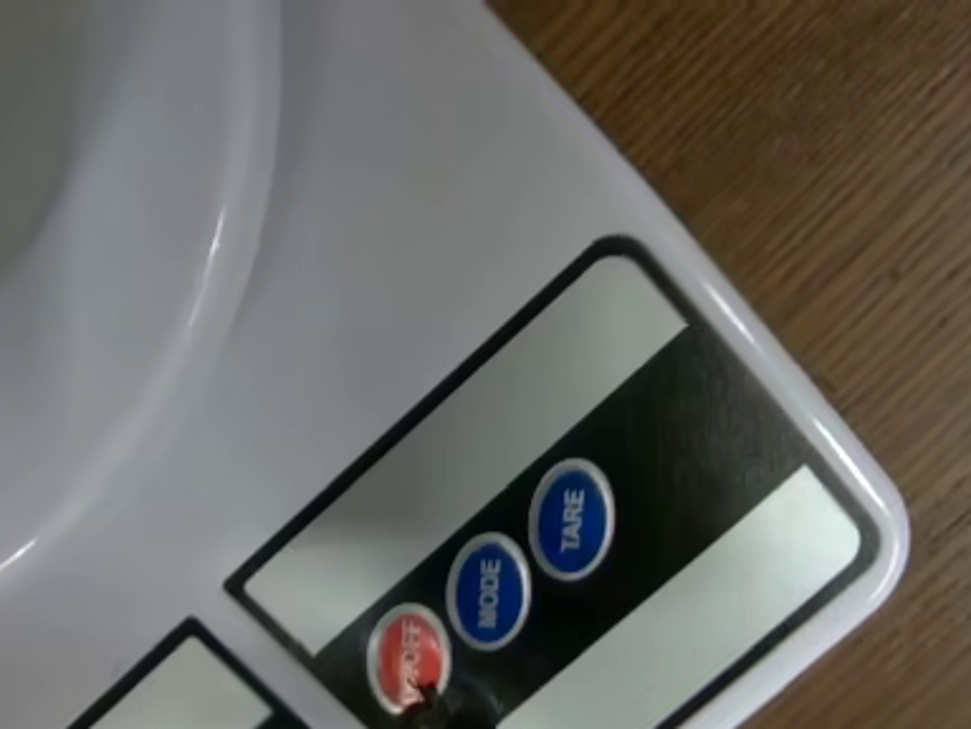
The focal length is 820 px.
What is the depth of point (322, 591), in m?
0.108
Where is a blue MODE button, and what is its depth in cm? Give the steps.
Position in the image: (575, 515)
Endpoints: (571, 459), (571, 580)
Span in pixels = 580 - 459 = 121 px
Physical span ≈ 1.6 cm
Distance from the camera = focal length * physical span / span in pixels = 820 * 1.6 / 121 = 10.8 cm
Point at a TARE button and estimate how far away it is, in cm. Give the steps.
Position in the image: (491, 591)
Endpoints: (489, 532), (489, 649)
Span in pixels = 649 - 532 = 117 px
Physical span ≈ 1.6 cm
Distance from the camera = focal length * physical span / span in pixels = 820 * 1.6 / 117 = 11.2 cm
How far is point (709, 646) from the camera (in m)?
0.110
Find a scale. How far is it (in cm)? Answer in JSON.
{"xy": [350, 416], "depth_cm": 10.5}
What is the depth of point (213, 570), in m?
0.107
